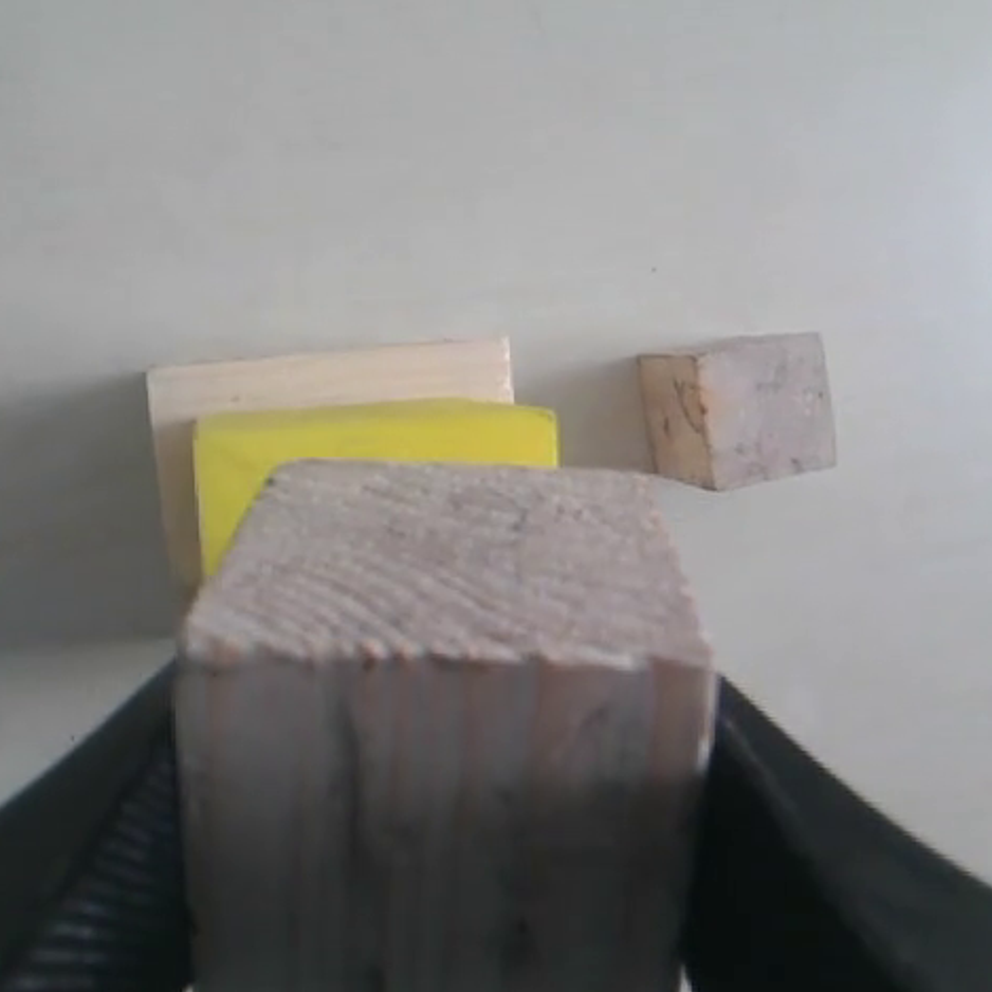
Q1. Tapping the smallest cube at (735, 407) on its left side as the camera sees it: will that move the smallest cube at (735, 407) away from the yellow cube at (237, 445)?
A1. yes

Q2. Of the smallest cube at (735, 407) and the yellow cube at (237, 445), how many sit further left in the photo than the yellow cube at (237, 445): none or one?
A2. none

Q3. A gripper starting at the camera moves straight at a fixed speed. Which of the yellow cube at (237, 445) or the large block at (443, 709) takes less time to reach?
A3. the large block

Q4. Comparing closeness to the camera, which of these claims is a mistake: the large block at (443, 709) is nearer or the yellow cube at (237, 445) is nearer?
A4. the yellow cube is nearer

